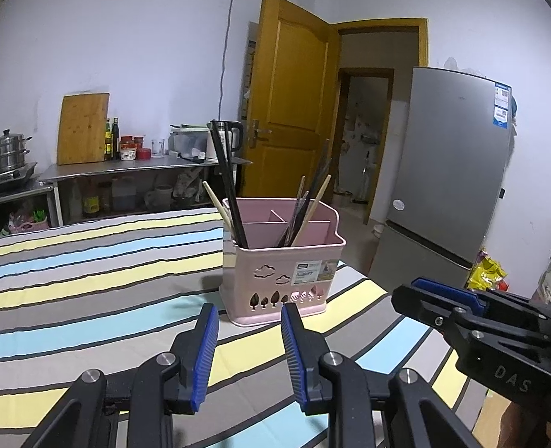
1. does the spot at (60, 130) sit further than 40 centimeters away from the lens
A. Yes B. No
A
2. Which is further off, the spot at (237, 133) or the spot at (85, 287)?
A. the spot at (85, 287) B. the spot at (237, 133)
B
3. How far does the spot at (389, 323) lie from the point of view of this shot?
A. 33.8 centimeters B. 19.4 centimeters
A
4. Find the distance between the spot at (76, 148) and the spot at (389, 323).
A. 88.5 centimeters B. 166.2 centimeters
B
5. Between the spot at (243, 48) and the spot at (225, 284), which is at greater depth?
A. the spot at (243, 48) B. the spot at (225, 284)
A
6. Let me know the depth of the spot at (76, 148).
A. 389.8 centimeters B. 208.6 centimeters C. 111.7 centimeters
C
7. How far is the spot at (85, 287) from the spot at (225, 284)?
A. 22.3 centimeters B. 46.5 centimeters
A
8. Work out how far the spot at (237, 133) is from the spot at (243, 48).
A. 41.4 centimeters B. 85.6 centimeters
B
